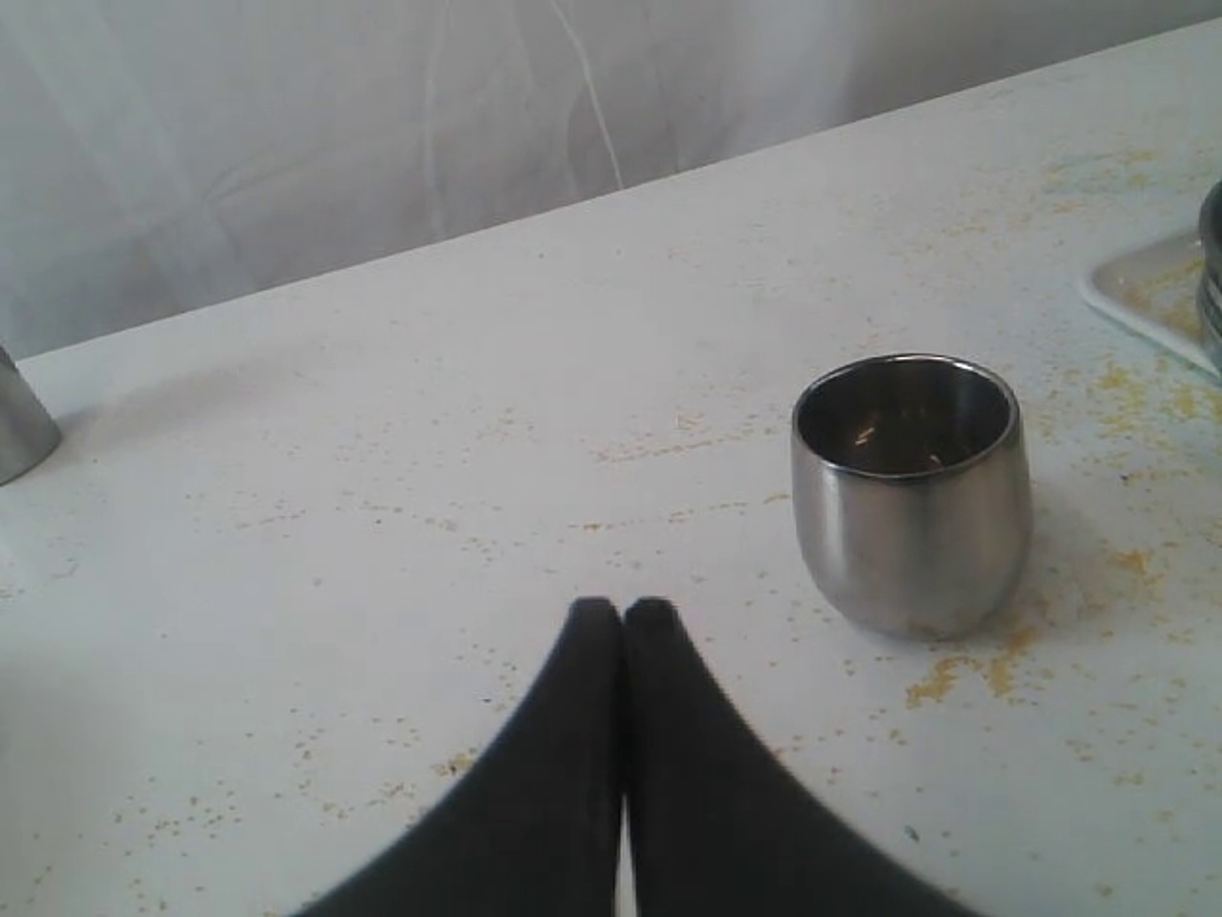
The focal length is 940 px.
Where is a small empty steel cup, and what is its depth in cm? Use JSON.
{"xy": [915, 490], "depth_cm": 27.2}
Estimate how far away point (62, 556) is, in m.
0.477
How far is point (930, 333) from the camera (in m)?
0.457
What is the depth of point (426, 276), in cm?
67.2
